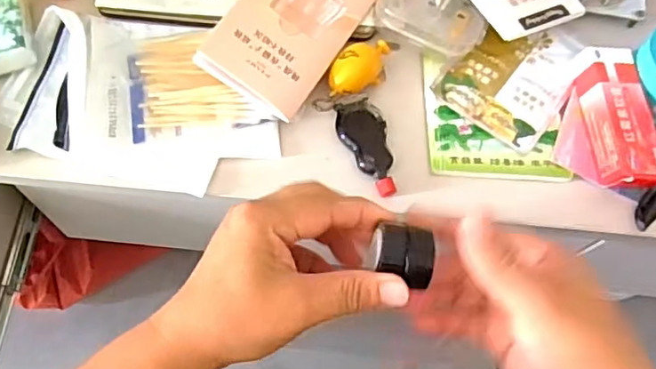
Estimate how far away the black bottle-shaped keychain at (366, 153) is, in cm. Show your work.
Opposite edges: (339, 103), (397, 192)
Real span ≈ 8.0 cm
Span in the image = √((397 − 339)² + (192 − 103)²) = 106 px
Focal length ≈ 570 px
Depth = focal length × real span ÷ span in the image = 570 × 8.0 ÷ 106 = 43.0 cm
